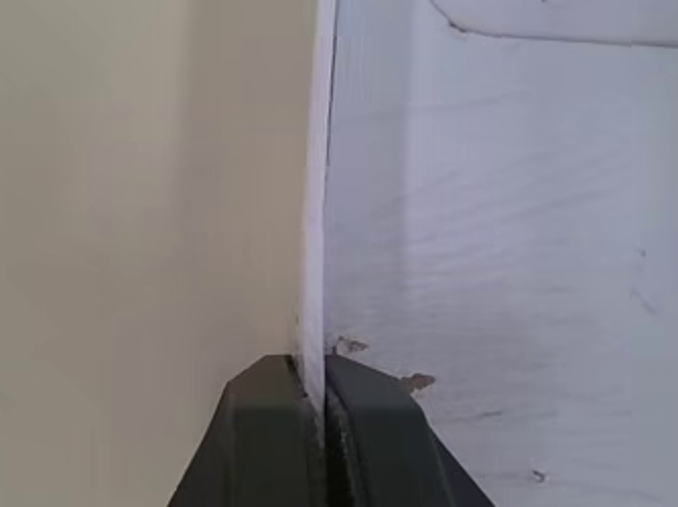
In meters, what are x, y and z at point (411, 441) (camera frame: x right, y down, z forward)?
(0.006, 0.017, 0.073)

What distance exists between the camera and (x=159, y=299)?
0.351 ft

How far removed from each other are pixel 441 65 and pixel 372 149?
1.6 cm

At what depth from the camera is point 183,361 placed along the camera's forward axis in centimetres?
10.6

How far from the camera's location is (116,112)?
0.112 metres

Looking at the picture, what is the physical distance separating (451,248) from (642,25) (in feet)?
0.143

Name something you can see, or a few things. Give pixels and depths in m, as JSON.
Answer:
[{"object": "upturned lid", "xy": [567, 207], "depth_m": 0.112}]

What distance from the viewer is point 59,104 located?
0.111 metres

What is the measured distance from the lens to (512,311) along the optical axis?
0.361ft

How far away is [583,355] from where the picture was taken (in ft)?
0.370

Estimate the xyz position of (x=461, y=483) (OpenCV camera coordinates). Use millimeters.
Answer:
(11, 20, 71)

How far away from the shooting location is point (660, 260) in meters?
0.117

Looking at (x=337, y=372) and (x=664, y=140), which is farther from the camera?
(x=664, y=140)

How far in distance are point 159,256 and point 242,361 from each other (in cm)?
1.8

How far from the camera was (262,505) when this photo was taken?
2.51 inches

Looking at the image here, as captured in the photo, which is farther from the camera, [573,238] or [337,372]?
[573,238]

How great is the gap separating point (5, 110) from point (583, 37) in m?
0.081
